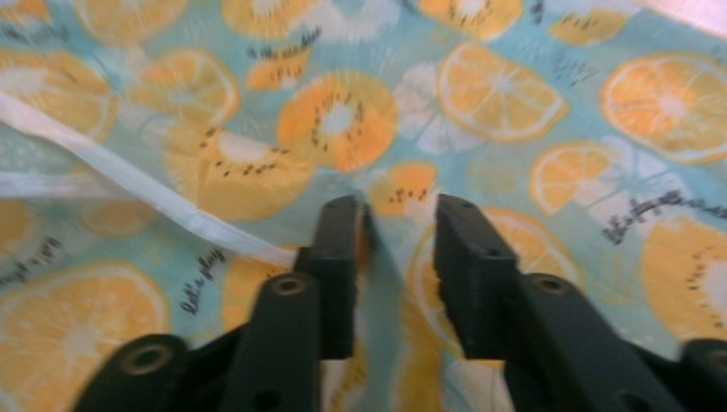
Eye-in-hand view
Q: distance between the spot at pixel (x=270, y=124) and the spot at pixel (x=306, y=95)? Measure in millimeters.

Looks like 20 mm.

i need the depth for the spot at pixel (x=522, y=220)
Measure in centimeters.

Approximately 12.1 cm.

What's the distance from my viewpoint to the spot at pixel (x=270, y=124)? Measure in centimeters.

I'd say 15.1 cm.

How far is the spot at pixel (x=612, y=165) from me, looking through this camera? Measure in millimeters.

Roughly 130 mm from the viewpoint.

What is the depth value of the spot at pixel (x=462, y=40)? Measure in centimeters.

It's about 16.6 cm away.

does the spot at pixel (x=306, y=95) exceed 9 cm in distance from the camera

yes

